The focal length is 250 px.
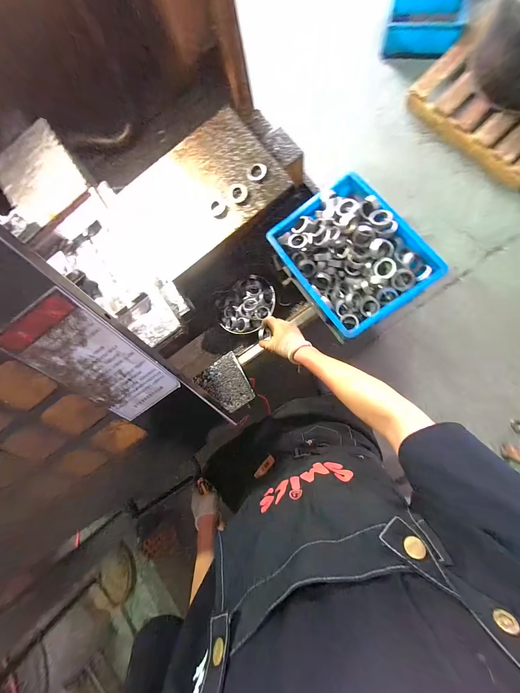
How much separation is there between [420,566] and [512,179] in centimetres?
180.9

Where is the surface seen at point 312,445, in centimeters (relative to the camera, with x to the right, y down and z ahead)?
(11.5, 21.8, 55.1)

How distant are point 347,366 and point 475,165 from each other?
4.938 ft

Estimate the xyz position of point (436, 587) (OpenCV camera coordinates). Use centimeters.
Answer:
(12.5, 17.0, 17.8)

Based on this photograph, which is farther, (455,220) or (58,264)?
(455,220)

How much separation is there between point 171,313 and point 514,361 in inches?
70.59

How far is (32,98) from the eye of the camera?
69.3cm

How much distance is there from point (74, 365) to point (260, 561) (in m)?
0.30

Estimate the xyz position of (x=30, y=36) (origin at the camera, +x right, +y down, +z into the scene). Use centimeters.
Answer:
(-56.7, -76.6, 62.0)

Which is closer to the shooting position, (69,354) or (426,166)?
(69,354)

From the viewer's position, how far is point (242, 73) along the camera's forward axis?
719 mm

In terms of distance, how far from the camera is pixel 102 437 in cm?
34.4

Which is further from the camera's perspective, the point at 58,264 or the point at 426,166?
the point at 426,166

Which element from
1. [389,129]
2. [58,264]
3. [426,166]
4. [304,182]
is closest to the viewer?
[58,264]

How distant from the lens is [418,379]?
142.6 cm

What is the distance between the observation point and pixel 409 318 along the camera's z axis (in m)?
1.28

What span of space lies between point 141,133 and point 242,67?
0.42 metres

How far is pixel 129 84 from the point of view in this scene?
31.07 inches

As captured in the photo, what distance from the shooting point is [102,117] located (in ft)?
2.66

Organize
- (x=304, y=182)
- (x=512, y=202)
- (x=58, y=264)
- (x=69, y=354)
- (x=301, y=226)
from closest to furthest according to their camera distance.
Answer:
1. (x=69, y=354)
2. (x=58, y=264)
3. (x=301, y=226)
4. (x=304, y=182)
5. (x=512, y=202)

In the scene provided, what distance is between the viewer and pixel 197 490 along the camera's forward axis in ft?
2.19

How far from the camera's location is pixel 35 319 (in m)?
0.24

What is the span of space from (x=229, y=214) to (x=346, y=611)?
28.89 inches
